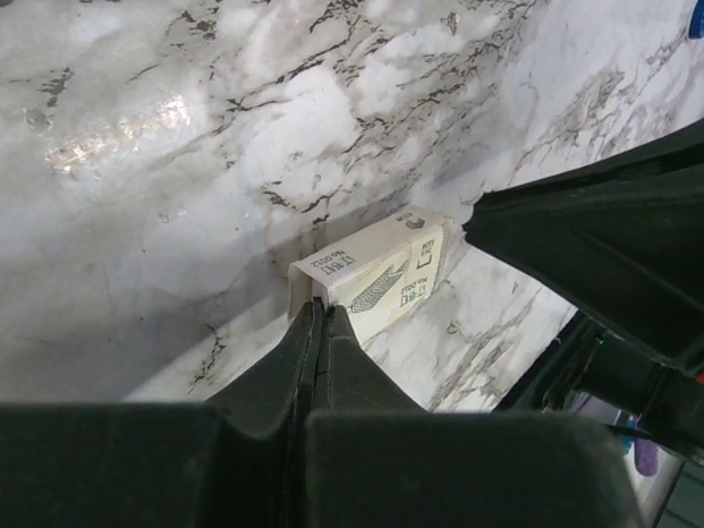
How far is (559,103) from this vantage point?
26.8 centimetres

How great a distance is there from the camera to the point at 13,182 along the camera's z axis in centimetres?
9.6

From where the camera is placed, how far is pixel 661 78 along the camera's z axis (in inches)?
15.39

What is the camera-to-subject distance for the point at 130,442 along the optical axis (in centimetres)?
3.2

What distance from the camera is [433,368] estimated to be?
0.27 metres

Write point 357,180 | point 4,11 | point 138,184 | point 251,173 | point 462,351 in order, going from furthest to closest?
point 462,351
point 357,180
point 251,173
point 138,184
point 4,11

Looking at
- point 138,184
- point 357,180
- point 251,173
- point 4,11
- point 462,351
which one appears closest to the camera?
point 4,11

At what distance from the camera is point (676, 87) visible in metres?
0.43

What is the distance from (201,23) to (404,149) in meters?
0.09

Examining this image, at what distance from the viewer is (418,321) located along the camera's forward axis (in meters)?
0.24

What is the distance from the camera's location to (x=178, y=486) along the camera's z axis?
0.104ft

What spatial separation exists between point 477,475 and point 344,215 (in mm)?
145

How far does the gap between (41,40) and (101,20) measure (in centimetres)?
1.2

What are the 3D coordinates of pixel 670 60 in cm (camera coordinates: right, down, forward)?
(24.5, -15.7, 39.1)

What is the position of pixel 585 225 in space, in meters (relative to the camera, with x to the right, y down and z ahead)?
(0.074, -0.012, 0.164)

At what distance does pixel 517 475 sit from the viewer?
0.102ft

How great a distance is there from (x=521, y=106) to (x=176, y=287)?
0.590 ft

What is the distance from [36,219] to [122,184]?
1.9 centimetres

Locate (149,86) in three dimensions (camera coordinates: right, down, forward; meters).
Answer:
(-0.043, -0.038, 0.109)

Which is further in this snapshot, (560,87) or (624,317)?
(560,87)

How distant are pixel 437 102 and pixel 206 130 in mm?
97

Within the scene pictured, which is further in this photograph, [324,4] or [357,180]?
[357,180]

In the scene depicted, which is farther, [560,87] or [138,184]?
[560,87]
